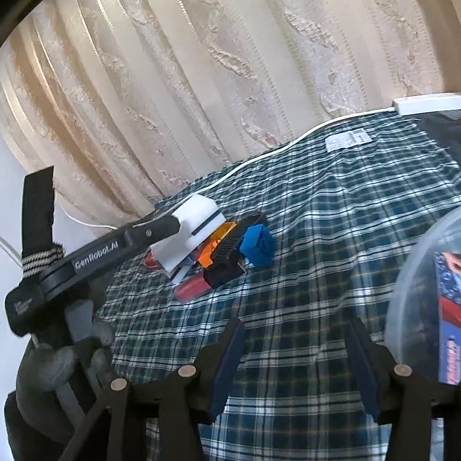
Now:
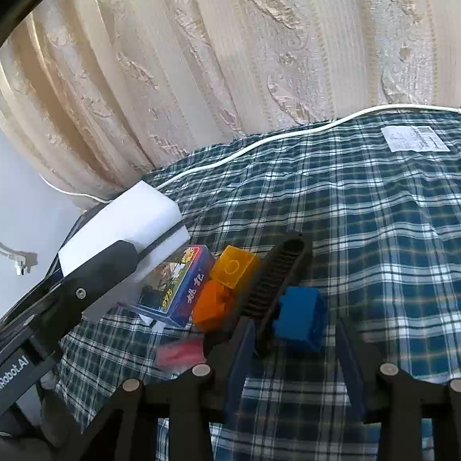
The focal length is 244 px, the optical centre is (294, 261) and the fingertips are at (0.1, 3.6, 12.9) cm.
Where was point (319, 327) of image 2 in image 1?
[262, 241]
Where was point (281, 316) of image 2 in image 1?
[243, 242]
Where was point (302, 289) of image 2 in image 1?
[255, 226]
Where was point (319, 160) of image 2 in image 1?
[280, 169]
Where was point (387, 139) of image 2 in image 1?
[327, 145]
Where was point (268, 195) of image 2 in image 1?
[246, 196]
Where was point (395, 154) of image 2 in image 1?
[329, 153]
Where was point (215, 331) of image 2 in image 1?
[211, 265]
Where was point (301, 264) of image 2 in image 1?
[259, 220]
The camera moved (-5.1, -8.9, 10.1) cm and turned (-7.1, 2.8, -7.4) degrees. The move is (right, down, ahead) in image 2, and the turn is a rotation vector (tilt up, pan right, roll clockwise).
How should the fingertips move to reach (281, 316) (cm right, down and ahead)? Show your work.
In image 1: (243, 242)
Lens distortion: small
Without the rotation = (243, 242) rotated by (7.1, -2.8, 7.4) degrees = (234, 203)
Parallax in y = 203 − 316 = -113 px
Pixels from centre = 203 − 261 = -58 px
Depth = (focal length × move down − pixels from centre × move ahead) / parallax = (244 × (-8.9) − (-58) × 10.1) / (-113) = (-2171.6 − (-585.8)) / (-113) = -1585.8 / (-113) = 14.0 cm
Right of the camera = (x − centre x) × depth / focal length = (281 − 294) × 14.0 / 244 = -0.7 cm
Down from the camera = (y − centre y) × depth / focal length = (316 − 261) × 14.0 / 244 = 3.2 cm
Offset = (right, down, depth) − fingertips = (-0.7, 3.2, 14.0) − (0.1, 3.6, 12.9) = (-0.8, -0.4, 1.1) cm
Between the fingers? maybe
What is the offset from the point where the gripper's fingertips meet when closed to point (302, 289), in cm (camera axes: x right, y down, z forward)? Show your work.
In image 1: (255, 226)
Lens distortion: small
Without the rotation = (255, 226) rotated by (7.1, -2.8, 7.4) degrees = (248, 188)
Parallax in y = 188 − 289 = -101 px
Pixels from centre = 188 − 261 = -73 px
Depth = (focal length × move down − pixels from centre × move ahead) / parallax = (244 × (-8.9) − (-73) × 10.1) / (-101) = (-2171.6 − (-737.3)) / (-101) = -1434.3 / (-101) = 14.2 cm
Right of the camera = (x − centre x) × depth / focal length = (302 − 294) × 14.2 / 244 = 0.5 cm
Down from the camera = (y − centre y) × depth / focal length = (289 − 261) × 14.2 / 244 = 1.6 cm
Offset = (right, down, depth) − fingertips = (0.5, 1.6, 14.2) − (0.1, 3.6, 12.9) = (0.4, -2.0, 1.3) cm
Between the fingers? no
